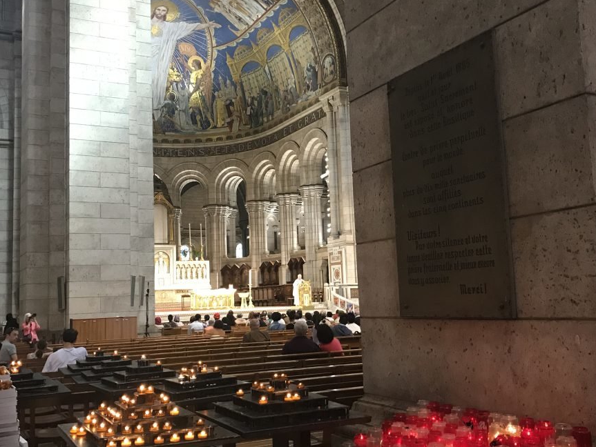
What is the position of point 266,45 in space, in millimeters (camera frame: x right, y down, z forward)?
(-1466, -8187, 27870)

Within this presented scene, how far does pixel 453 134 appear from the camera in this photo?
288 cm

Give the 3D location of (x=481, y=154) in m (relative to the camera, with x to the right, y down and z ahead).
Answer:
(0.82, -0.31, 2.74)

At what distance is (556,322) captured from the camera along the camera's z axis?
242 centimetres

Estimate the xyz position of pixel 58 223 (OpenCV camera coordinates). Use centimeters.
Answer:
(-486, -1, 1214)

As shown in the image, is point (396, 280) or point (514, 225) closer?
point (514, 225)

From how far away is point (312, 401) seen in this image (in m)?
2.87

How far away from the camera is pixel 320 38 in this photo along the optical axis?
977 inches

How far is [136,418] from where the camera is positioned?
8.44 ft

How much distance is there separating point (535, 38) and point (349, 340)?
7.13 metres

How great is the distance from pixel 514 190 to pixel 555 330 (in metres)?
0.61

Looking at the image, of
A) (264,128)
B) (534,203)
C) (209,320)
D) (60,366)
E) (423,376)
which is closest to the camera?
(534,203)

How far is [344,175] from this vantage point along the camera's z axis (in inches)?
961

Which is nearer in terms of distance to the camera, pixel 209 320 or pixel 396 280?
pixel 396 280

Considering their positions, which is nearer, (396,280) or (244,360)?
(396,280)

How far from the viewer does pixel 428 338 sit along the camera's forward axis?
121 inches

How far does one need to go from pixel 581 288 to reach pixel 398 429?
0.89 metres

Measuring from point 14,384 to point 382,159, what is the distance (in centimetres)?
283

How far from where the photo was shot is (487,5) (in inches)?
110

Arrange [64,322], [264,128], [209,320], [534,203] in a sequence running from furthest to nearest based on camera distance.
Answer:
[264,128], [209,320], [64,322], [534,203]

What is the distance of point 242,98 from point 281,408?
28.9m

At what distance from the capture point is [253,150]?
31224mm

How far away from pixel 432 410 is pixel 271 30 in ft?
85.9
